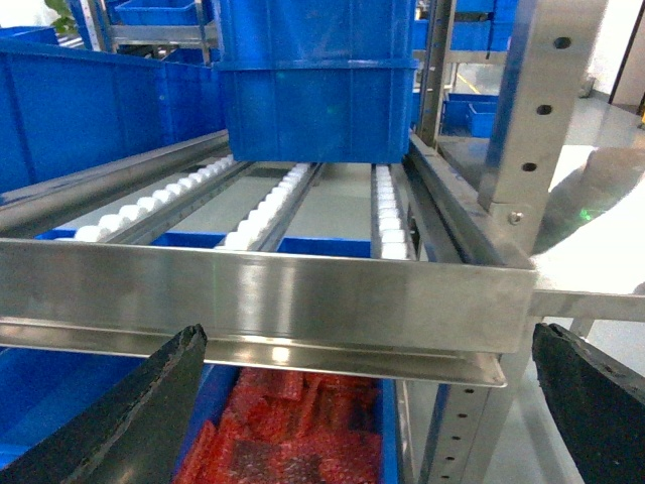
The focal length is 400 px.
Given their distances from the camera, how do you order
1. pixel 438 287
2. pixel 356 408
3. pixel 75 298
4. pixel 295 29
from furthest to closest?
pixel 356 408
pixel 295 29
pixel 75 298
pixel 438 287

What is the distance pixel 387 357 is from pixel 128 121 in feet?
1.976

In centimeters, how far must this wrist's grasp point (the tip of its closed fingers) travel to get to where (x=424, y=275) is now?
18.2

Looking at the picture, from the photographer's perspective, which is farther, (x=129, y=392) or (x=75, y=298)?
(x=75, y=298)

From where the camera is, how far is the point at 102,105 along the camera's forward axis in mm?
605

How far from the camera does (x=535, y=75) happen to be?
317mm

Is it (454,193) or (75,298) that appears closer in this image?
(75,298)

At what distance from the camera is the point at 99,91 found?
0.595 m

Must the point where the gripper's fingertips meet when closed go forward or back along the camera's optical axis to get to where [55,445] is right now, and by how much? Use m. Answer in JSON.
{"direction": "back", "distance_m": 0.037}

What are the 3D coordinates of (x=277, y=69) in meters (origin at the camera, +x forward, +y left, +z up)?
(0.681, 0.086, 0.305)

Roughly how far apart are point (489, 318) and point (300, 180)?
422 mm

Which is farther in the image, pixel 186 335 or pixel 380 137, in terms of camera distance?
pixel 380 137

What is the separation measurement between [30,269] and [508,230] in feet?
1.340

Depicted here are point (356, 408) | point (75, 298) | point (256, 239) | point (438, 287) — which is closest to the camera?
point (438, 287)

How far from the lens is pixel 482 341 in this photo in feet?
0.948

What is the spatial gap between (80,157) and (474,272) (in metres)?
0.551

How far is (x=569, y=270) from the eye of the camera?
0.491m

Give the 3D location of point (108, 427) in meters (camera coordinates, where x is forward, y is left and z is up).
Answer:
(0.067, 0.036, -0.029)

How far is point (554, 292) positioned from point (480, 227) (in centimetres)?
18.6

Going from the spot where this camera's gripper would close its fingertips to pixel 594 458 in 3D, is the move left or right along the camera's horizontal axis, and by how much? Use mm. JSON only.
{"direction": "right", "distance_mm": 44}

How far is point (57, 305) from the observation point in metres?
0.321

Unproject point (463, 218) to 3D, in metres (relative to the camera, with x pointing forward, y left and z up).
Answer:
(0.390, -0.129, 0.030)

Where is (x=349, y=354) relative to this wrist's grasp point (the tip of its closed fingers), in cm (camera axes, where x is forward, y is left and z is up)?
(20.7, -0.7, -5.7)

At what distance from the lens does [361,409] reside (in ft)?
2.681

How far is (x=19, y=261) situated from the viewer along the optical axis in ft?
1.008

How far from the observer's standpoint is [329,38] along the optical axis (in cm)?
65.7

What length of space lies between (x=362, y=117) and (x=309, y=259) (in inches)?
19.26
